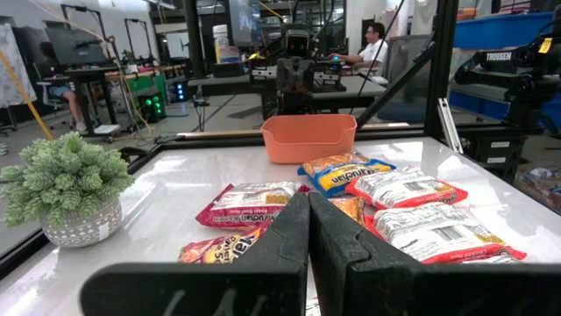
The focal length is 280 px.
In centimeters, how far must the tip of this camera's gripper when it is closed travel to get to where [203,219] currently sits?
33.0

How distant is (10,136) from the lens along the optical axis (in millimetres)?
4387

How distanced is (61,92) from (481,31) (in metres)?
5.439

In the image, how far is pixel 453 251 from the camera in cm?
28.6

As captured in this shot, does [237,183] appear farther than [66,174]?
Yes

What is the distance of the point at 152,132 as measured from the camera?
14.109 ft

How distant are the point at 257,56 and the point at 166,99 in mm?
5338

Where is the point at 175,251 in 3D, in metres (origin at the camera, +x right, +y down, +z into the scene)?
(-0.140, 0.119, 0.369)

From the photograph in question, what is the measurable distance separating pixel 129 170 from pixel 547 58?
1.005 meters

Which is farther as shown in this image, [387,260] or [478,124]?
[478,124]

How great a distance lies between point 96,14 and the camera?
14.372ft

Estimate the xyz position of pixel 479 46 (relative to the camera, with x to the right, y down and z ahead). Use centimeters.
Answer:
(148.7, -86.2, 212.1)

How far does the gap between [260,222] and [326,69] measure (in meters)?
0.349

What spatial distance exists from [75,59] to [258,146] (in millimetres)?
4359

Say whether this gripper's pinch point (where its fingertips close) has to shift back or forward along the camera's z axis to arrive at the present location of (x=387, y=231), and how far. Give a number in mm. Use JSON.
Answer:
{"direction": "forward", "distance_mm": 220}

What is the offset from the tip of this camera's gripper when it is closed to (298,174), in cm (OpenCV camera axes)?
(2.0, 0.8, 45.1)

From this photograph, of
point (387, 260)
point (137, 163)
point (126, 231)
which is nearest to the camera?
point (387, 260)

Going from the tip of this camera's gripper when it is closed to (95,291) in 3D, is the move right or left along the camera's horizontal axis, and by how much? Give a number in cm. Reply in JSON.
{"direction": "left", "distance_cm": 3.4}

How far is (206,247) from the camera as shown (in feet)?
0.994

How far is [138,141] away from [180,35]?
2292 millimetres

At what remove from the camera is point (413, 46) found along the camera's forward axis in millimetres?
2452

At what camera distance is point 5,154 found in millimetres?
3552

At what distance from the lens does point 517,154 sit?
74.4cm

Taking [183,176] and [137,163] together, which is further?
[137,163]

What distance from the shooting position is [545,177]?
205.2 cm

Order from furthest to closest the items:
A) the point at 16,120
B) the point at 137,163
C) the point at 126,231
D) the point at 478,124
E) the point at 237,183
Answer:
the point at 16,120, the point at 478,124, the point at 137,163, the point at 237,183, the point at 126,231

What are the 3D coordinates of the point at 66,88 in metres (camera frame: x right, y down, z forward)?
(-3.356, -1.114, 4.342)
